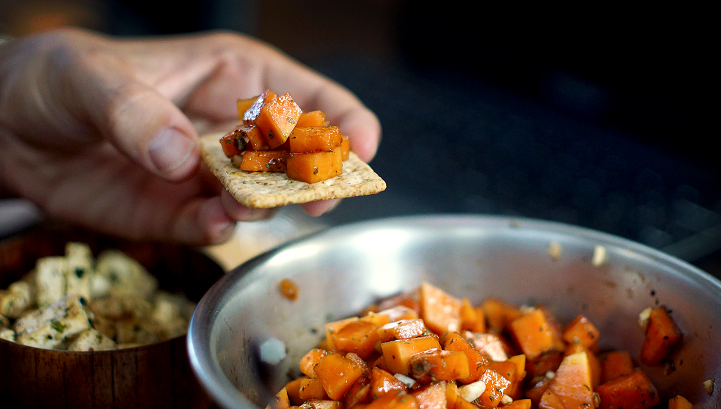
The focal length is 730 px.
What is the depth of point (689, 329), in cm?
24.6
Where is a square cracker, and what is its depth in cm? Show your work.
Pixel: (283, 184)
Edges: (208, 167), (382, 190)
Size in pixels = √((382 - 208)² + (190 - 167)²) = 176 px
Physical size ≈ 5.8 cm
Distance = focal length · physical size / size in pixels = 730 · 5.8 / 176 = 24.1 cm
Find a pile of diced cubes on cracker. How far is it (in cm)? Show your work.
Pixel: (285, 139)
Edges: (231, 131), (347, 157)
Size in pixels = √((347 - 231)² + (157 - 131)²) = 119 px
Physical size ≈ 4.0 cm
Distance = focal length · physical size / size in pixels = 730 · 4.0 / 119 = 24.5 cm
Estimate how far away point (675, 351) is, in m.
0.251
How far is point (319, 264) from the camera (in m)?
0.271
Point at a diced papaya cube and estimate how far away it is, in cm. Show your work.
Pixel: (659, 337)
Edges: (651, 364), (667, 310)
Size in pixels = √((667 - 651)² + (364 - 310)²) = 56 px
Physical size ≈ 1.9 cm
Distance = focal length · physical size / size in pixels = 730 · 1.9 / 56 = 24.8 cm
